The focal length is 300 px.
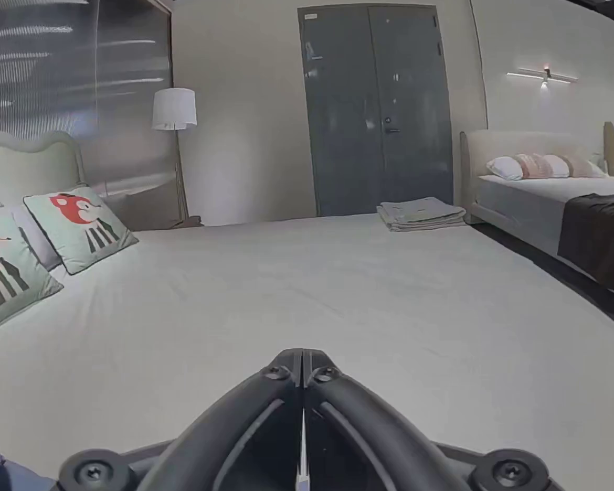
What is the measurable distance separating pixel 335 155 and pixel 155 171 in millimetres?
1700

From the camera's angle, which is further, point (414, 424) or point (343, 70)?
point (343, 70)

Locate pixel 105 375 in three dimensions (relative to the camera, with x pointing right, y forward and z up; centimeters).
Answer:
(-34.2, 40.7, -22.8)

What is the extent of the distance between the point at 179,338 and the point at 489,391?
52.4cm

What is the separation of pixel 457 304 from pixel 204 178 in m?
2.850

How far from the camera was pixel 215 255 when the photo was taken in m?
0.998

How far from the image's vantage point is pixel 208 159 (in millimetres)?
2854

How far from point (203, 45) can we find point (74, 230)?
2536mm

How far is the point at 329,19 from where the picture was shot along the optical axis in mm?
2379

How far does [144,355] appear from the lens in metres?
0.469

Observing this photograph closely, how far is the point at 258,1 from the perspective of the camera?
2341 mm

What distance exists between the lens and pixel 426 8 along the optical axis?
7.399ft

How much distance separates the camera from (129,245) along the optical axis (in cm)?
120.8

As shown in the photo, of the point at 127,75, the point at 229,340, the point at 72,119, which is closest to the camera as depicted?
the point at 229,340

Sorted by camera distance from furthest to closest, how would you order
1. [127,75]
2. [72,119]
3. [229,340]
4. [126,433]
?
[127,75] → [72,119] → [229,340] → [126,433]

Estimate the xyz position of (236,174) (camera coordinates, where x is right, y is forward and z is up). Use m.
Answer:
(-0.715, 2.893, 0.711)

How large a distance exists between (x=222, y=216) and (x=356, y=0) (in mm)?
2658

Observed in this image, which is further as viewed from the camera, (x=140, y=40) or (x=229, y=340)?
(x=140, y=40)

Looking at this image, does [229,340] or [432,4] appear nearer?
[229,340]

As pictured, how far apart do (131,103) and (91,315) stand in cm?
213.0

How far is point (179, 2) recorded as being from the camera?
7.698ft

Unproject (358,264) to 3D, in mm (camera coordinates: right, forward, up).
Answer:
(139, 801, -53)

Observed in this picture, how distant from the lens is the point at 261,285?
2.405 feet
